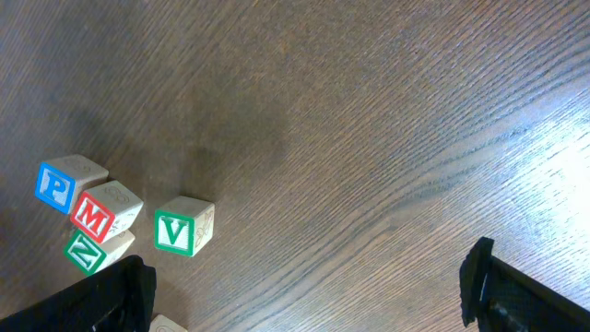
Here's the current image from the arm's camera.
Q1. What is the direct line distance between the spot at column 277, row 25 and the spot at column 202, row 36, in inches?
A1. approximately 2 in

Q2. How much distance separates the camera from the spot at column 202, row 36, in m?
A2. approximately 0.20 m

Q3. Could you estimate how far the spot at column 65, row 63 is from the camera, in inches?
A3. approximately 9 in

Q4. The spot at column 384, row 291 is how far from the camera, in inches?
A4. approximately 8 in

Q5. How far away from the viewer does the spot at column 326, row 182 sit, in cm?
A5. approximately 20 cm

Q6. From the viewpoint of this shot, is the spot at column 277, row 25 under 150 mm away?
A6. no

